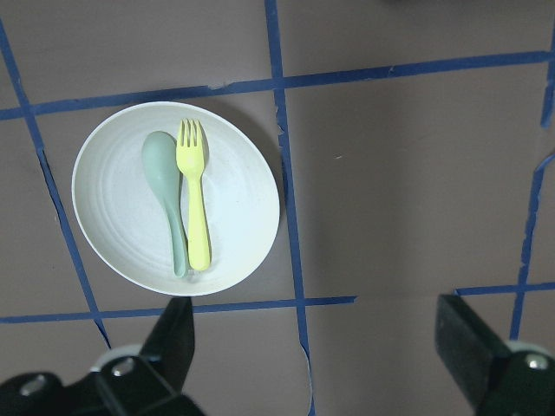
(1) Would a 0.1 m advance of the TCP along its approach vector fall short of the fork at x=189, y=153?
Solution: Yes
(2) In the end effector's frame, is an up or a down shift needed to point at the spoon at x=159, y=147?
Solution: up
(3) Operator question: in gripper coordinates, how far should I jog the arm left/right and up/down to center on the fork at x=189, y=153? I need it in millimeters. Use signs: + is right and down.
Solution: -104, -42
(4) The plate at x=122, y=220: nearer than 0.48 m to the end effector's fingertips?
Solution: Yes
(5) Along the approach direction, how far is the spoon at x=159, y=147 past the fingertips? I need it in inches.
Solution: 9.0
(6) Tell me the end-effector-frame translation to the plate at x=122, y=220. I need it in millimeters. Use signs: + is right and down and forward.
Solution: -183, 29, 252
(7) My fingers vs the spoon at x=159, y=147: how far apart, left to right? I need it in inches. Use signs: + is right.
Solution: -5.2
